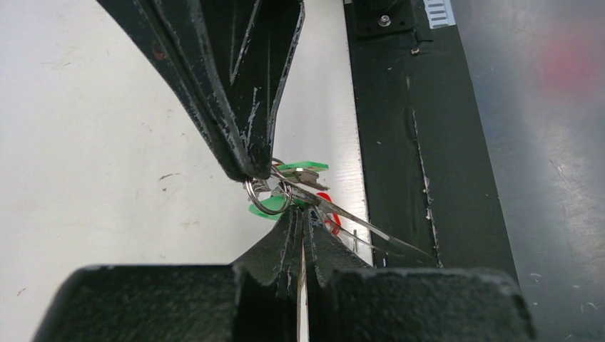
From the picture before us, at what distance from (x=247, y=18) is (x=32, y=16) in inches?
23.71

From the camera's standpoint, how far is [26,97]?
0.455 metres

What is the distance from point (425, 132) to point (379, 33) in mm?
138

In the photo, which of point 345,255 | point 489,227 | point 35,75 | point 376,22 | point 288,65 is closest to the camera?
point 345,255

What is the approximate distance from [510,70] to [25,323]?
0.629 metres

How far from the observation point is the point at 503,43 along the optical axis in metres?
0.348

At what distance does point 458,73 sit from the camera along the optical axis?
1.142 ft

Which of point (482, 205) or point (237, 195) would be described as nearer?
point (482, 205)

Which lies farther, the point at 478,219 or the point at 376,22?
the point at 376,22

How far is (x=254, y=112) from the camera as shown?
4.95 inches

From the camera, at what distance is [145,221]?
1.208 feet

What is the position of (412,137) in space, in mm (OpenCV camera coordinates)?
(115, -39, 339)

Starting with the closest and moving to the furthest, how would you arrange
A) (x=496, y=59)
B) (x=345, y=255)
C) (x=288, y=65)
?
(x=345, y=255), (x=288, y=65), (x=496, y=59)

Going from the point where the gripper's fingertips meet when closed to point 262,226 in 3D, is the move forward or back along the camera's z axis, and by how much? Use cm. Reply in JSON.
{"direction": "forward", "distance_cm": 19.1}

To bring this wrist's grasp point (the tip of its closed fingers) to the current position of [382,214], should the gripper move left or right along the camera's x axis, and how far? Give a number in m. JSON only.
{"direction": "right", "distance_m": 0.080}

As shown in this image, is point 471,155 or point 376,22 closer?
point 471,155

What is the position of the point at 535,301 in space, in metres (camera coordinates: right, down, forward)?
(0.206, 0.115, 0.276)

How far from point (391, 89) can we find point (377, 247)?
0.180 metres

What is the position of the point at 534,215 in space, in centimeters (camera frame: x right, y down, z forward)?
(21.9, 4.0, 29.5)

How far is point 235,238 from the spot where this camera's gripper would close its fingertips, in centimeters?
21.4

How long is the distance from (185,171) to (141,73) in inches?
6.59

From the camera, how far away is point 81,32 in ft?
1.544

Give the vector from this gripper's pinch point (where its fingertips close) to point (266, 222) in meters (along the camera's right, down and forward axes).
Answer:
(-0.043, 0.035, 0.192)

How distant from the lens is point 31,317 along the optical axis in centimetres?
36.3

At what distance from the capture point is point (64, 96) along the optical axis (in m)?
0.443

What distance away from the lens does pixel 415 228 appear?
1.024ft

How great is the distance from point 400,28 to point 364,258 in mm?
274
